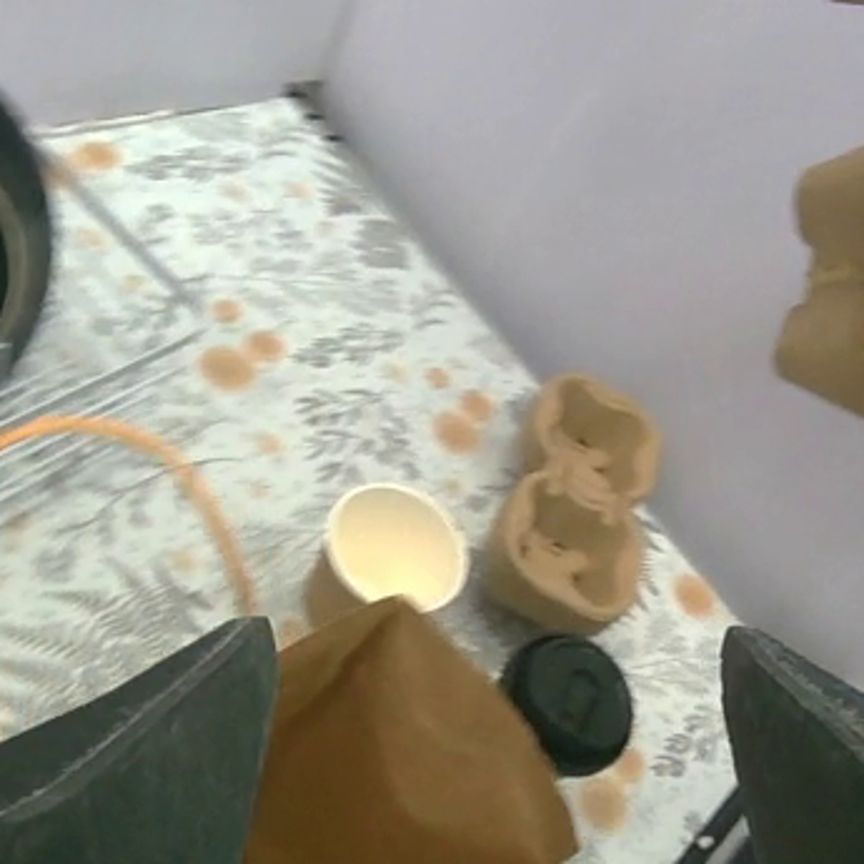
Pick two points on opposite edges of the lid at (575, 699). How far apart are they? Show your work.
Real size: about 8.0 cm
Edges: (535, 641), (614, 757)
Apparent size = sqrt((614 - 535)^2 + (757 - 641)^2) = 140 px
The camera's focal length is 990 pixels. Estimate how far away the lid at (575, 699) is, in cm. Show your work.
Depth = focal length * real size / apparent size = 990 * 8.0 / 140 = 56.6 cm
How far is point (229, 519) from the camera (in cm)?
64.4
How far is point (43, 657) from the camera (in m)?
0.544
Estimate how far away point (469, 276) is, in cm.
90.8
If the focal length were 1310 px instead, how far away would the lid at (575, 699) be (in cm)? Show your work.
Depth = focal length * real size / apparent size = 1310 * 8.0 / 140 = 74.9 cm
